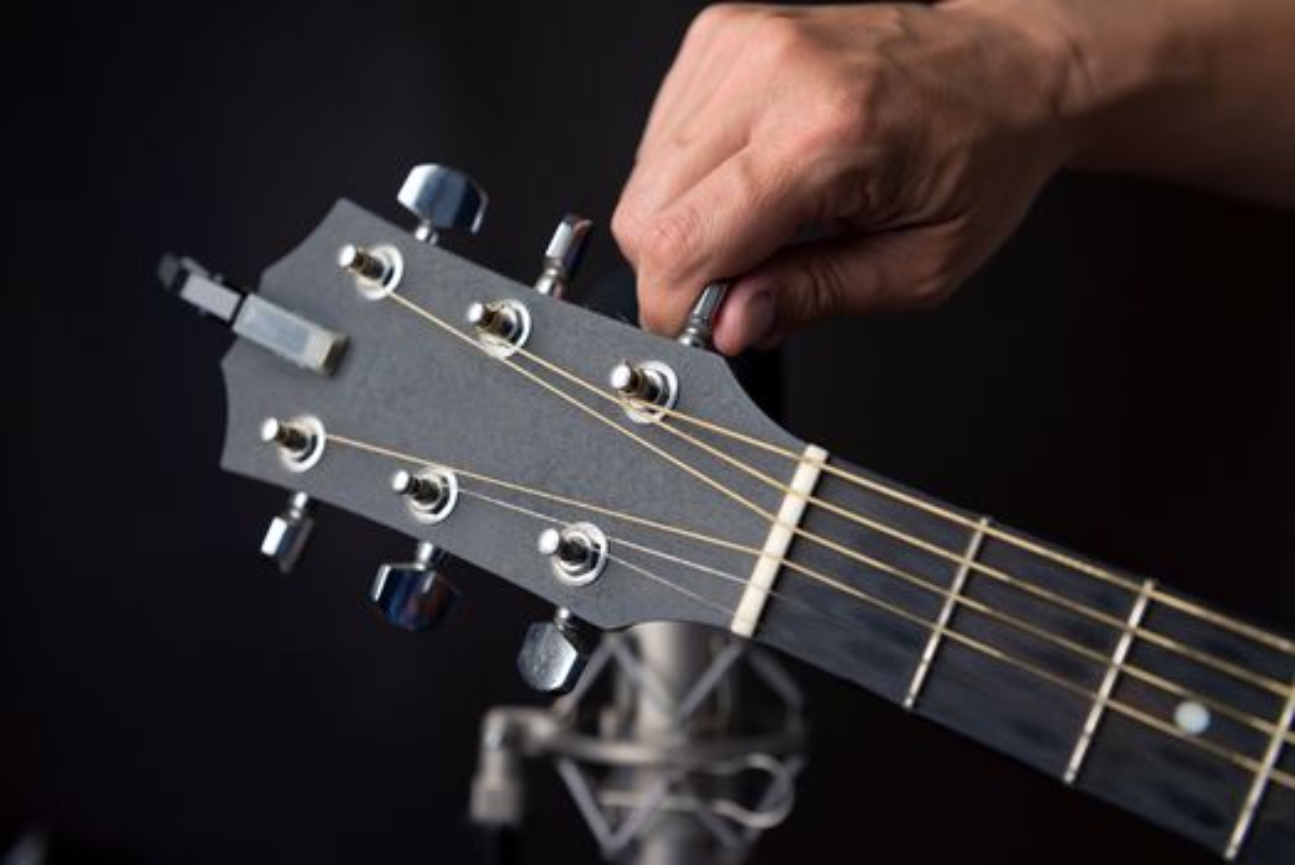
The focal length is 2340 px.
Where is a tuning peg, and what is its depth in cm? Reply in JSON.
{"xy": [416, 589], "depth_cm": 51.7}
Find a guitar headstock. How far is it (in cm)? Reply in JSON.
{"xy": [493, 423], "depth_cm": 52.6}
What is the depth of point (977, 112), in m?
0.55
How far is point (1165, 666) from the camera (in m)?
0.49
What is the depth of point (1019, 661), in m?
0.49
